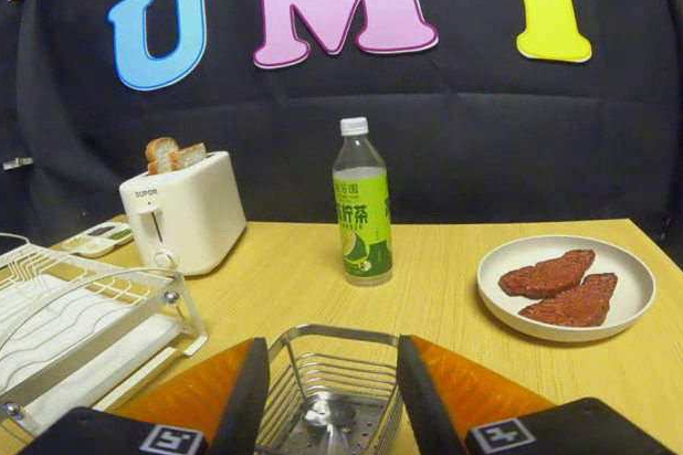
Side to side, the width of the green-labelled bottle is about 2.3 in.
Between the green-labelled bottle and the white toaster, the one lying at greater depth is the white toaster.
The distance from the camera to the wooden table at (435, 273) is 16.8 in.
